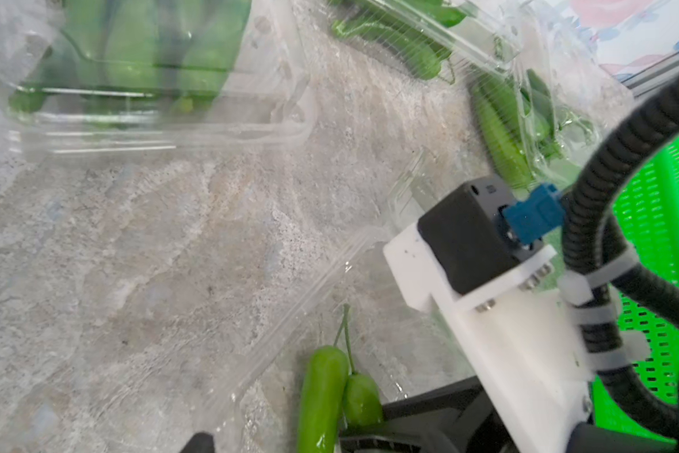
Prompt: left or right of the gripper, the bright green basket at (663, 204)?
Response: Right

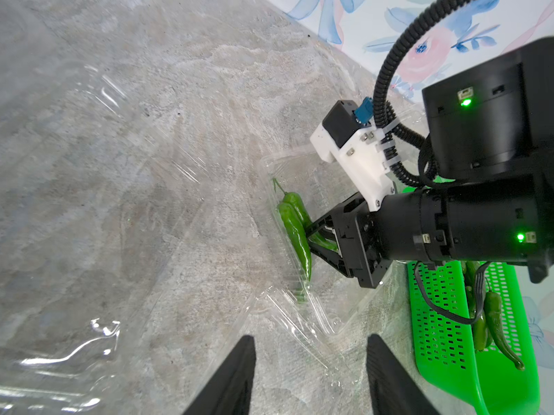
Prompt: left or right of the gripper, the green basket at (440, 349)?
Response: Right

